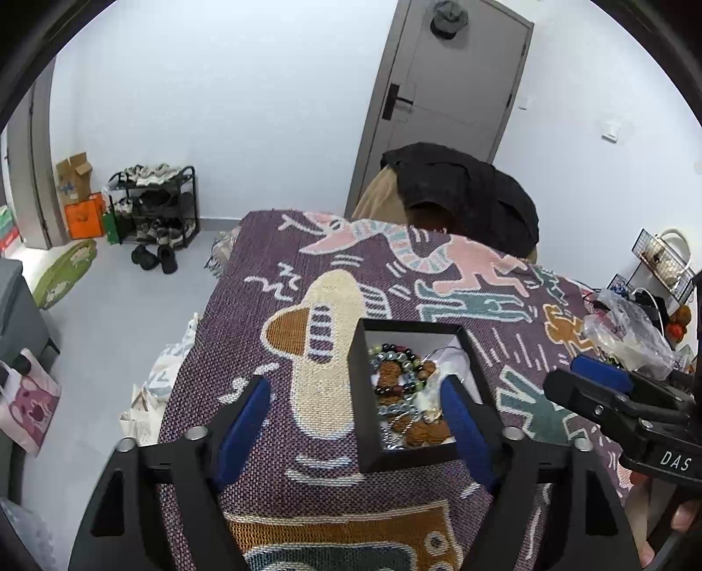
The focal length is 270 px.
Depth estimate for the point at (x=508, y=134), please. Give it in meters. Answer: 1.275
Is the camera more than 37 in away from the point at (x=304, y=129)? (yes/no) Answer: Yes.
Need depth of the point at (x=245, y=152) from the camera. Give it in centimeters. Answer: 135.0
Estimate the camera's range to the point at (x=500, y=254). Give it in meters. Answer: 0.492
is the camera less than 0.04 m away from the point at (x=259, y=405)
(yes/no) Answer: No.
